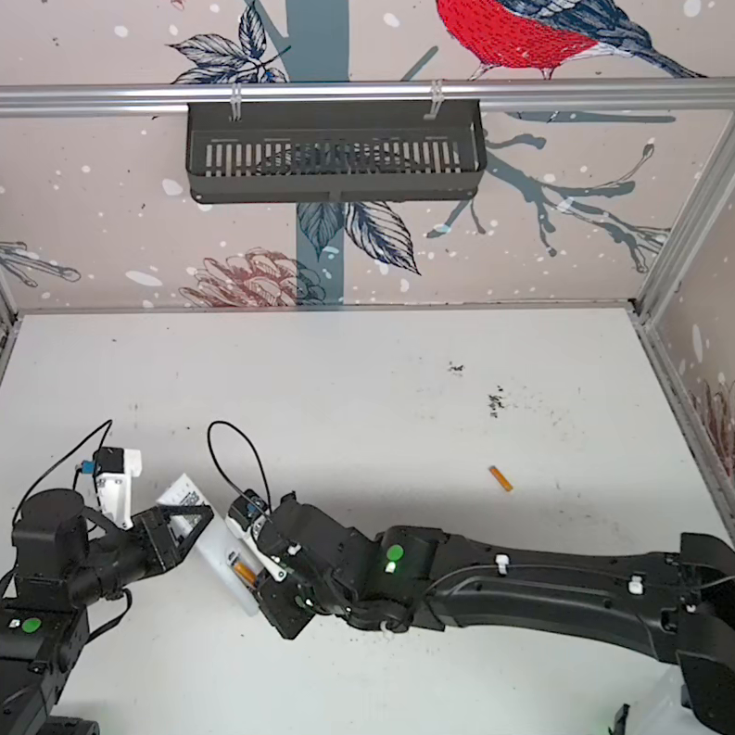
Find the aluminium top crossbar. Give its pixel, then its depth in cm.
(425, 97), 94.2 cm
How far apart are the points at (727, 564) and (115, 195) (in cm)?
98.2
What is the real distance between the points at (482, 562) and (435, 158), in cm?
62.8
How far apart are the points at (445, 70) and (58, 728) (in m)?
0.954
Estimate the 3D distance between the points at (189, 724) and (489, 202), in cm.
90.5
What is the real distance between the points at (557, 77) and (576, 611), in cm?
78.7
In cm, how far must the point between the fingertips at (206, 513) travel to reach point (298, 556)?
23.0
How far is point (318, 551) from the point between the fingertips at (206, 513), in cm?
23.6
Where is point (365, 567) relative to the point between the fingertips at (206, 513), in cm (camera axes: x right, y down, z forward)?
16.8, 1.1, -17.8
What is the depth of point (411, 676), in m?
0.838
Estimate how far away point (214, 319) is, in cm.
128.7
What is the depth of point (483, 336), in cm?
121.9
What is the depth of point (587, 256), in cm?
120.5
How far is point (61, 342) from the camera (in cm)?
122.8
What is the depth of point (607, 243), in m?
1.185
